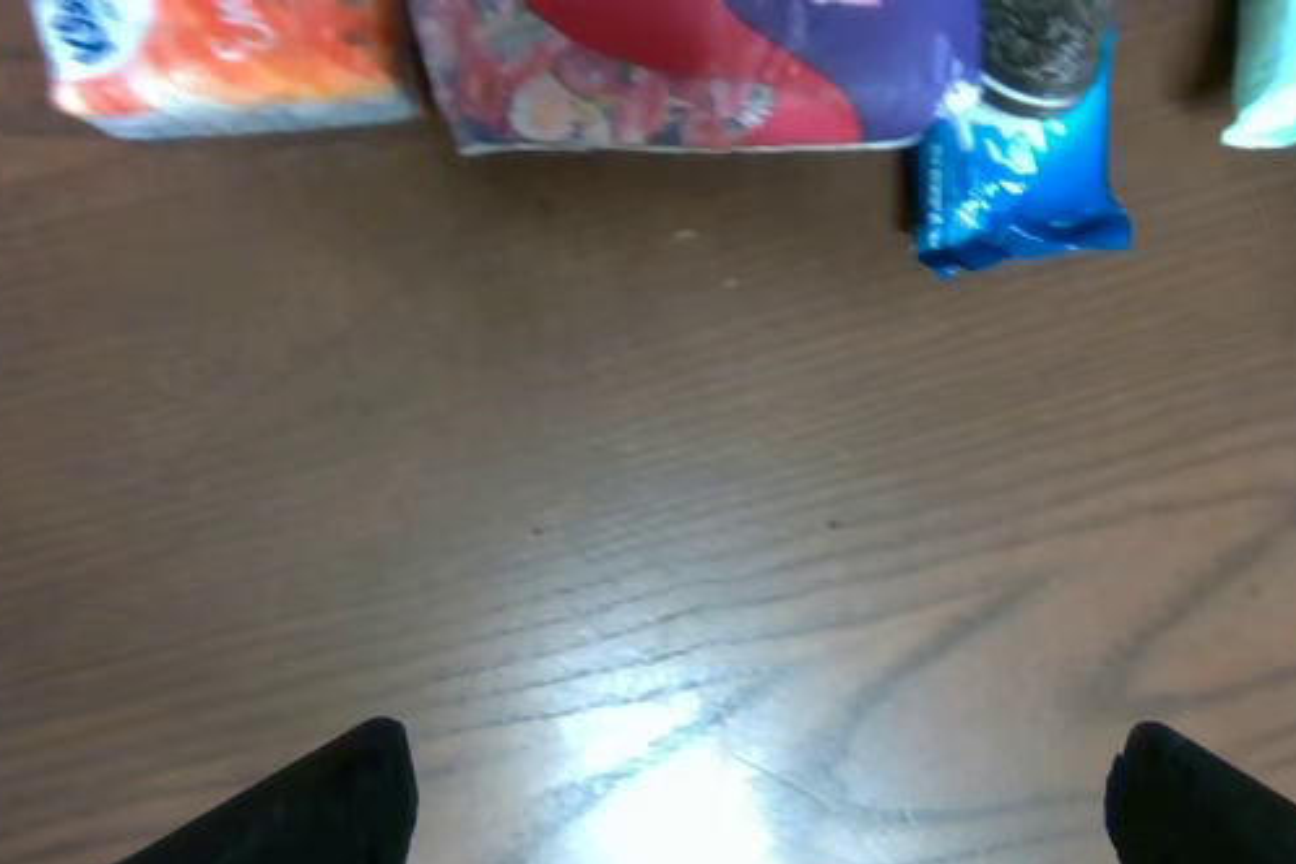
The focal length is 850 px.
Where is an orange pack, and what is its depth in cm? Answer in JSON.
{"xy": [165, 66], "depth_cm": 18.0}
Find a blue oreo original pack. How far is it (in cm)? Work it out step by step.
Position in the image: (1021, 204)
Edges: (919, 171), (1107, 143)
Size in the image = √((1107 - 919)² + (171 - 143)²) = 190 px
Physical size ≈ 4.8 cm
Distance from the camera = focal length × physical size / size in the image = 850 × 4.8 / 190 = 21.5 cm
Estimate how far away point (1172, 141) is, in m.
0.252
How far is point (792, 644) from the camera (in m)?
0.254
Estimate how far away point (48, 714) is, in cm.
22.3
